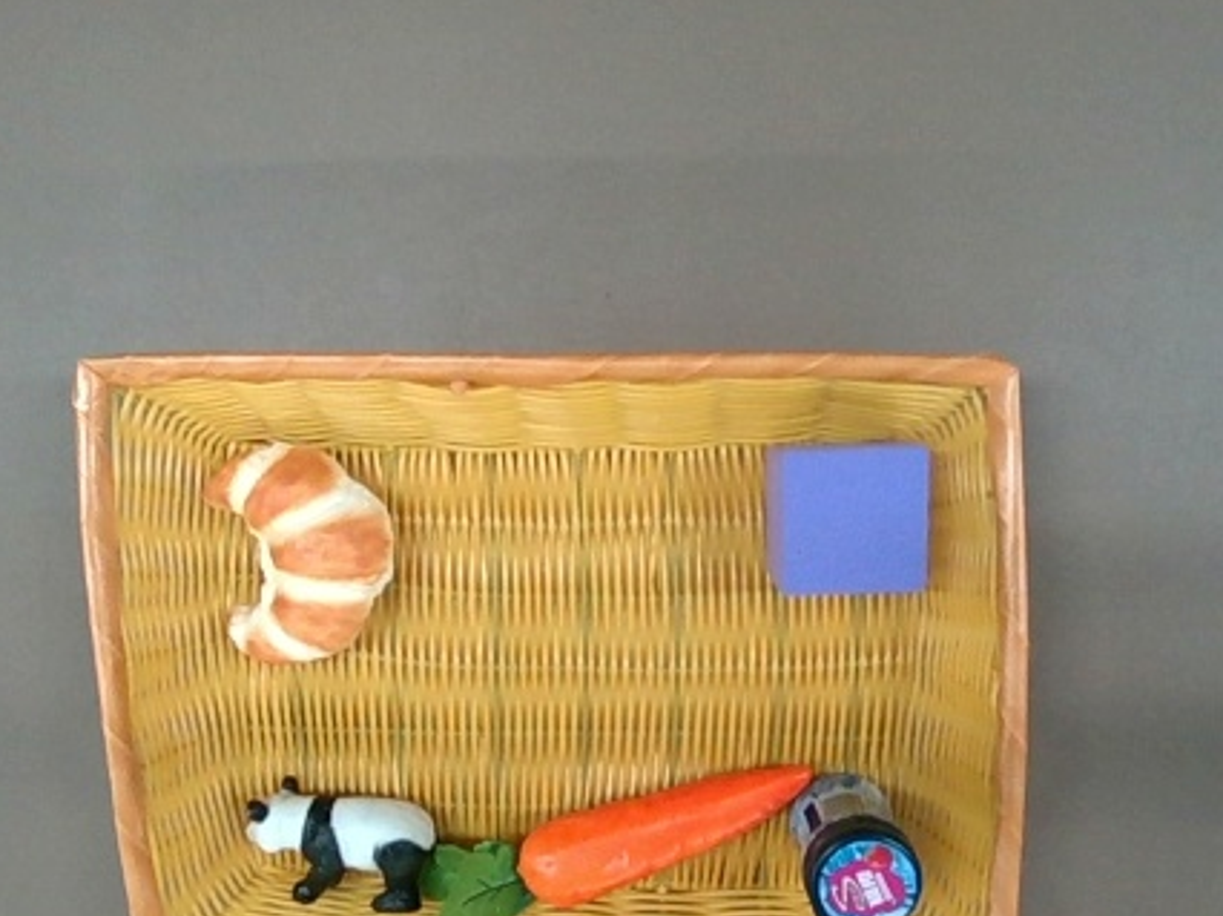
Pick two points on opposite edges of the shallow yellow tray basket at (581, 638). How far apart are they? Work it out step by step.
Physical span ~ 39.7 cm
Edges: (99, 680), (1023, 680)
Span in pixels = 1023 - 99 = 924 px
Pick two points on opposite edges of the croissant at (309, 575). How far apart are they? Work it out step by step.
Physical span ~ 9.4 cm
Edges: (287, 447), (323, 656)
Span in pixels = sqrt((323 - 287)**2 + (656 - 447)**2) = 212 px
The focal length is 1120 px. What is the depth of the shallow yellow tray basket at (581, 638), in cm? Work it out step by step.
Depth = focal length * physical span / span in pixels = 1120 * 39.7 / 924 = 48.1 cm
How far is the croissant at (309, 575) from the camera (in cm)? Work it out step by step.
Depth = focal length * physical span / span in pixels = 1120 * 9.4 / 212 = 49.7 cm
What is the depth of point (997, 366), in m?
0.450
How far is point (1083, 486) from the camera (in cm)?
52.5
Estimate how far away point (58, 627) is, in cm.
54.5
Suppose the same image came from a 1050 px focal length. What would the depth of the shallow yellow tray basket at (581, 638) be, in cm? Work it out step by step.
Depth = focal length * physical span / span in pixels = 1050 * 39.7 / 924 = 45.1 cm
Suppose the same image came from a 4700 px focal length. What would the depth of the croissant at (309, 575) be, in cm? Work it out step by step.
Depth = focal length * physical span / span in pixels = 4700 * 9.4 / 212 = 208.4 cm
